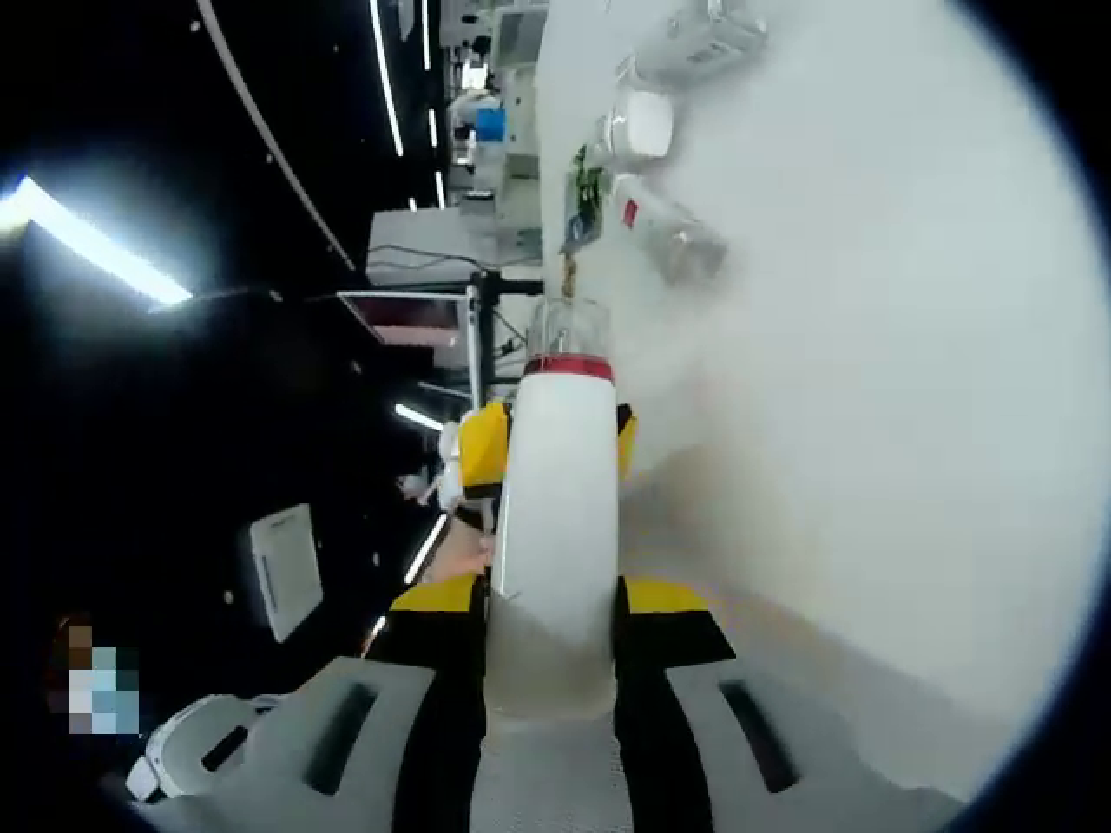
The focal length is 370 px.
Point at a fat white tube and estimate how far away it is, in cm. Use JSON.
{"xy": [549, 655], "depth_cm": 8.6}
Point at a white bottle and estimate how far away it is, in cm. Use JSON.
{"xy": [677, 242], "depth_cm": 12.9}
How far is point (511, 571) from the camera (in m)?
0.10
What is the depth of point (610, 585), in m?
0.10
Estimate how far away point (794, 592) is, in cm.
9.7
